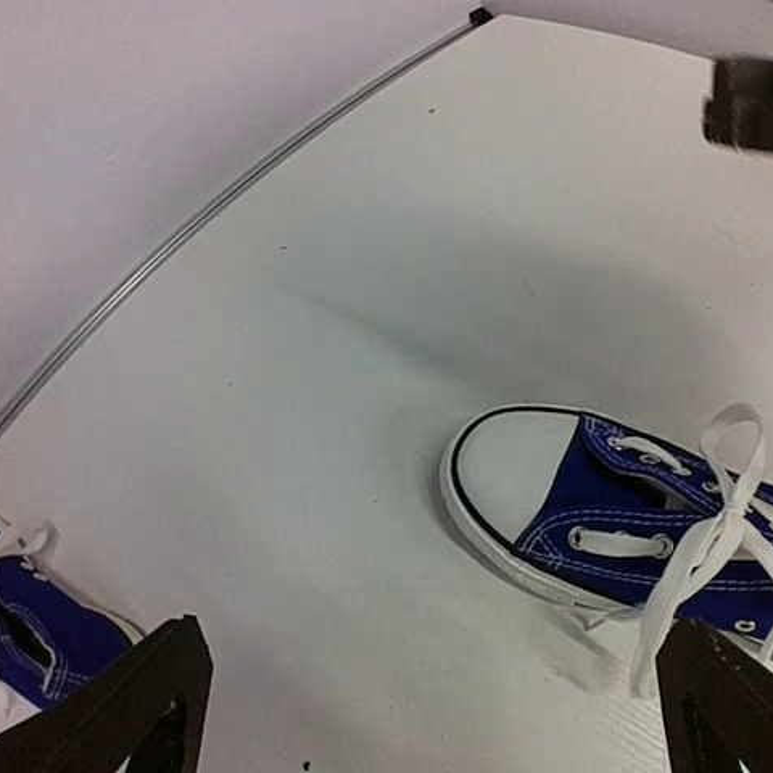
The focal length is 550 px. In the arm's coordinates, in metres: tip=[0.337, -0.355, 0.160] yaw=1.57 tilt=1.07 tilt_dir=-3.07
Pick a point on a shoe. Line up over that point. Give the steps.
Shoe: at (603, 516)
Where the gripper would land: (489, 692)
Gap right in the image ≈ 0.051 m
Gap up in the image ≈ 0.064 m
Image right, in the arm's axes = (cos(yaw), sin(yaw)) = (cos(1.57), sin(1.57)) = (0.001, 1.000)
Image up, in the arm's axes = (-sin(yaw), cos(yaw)) = (-1.000, 0.001)
Move = gap right × image right + gap up × image up = 0.051 × (0.001, 1.000) + 0.064 × (-1.000, 0.001) = (-0.064, 0.051) m
Target = tip + move = (0.337, -0.355) + (-0.064, 0.051) = (0.273, -0.304) m
Distance to move = √((-0.064)² + 0.051²) = 0.082 m
Lined up before the move (within 0.02 m)? 0.082 ≥ 0.02, so no
